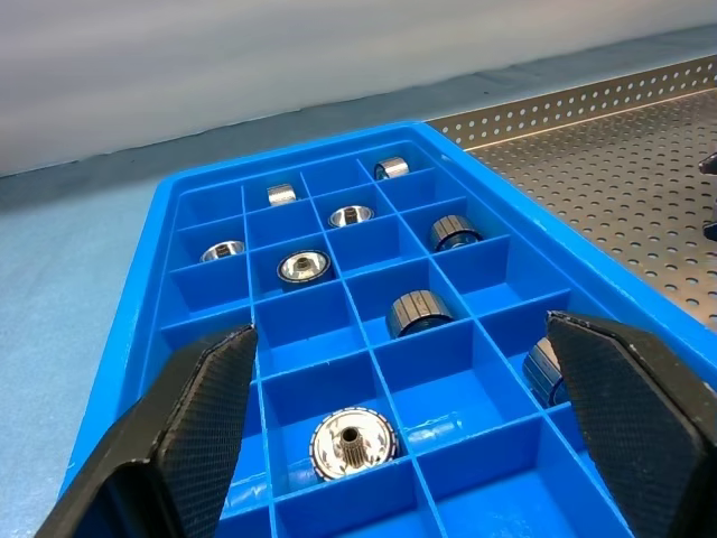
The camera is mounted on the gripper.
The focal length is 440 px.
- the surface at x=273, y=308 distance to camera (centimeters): 23.6
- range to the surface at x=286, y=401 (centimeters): 19.8
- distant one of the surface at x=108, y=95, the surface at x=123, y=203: surface at x=108, y=95
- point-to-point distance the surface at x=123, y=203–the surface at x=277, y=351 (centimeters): 30.8
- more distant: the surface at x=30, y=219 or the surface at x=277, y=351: surface at x=30, y=219
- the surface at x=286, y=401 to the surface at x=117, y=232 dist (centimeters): 29.4
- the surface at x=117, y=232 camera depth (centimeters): 40.1
